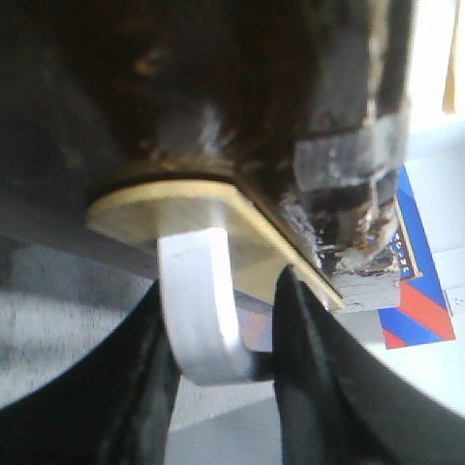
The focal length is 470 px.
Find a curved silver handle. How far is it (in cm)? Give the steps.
Pixel: (196, 292)
Endpoints: (181, 233), (228, 383)
Apparent size = sqrt((228 - 181)**2 + (383 - 233)**2) = 157 px
Actual size ~ 3.1 cm
Distance = focal length * actual size / apparent size = 470 * 3.1 / 157 = 9.3 cm
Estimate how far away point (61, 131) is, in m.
0.07
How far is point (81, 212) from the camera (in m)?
0.09
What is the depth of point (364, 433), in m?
0.07
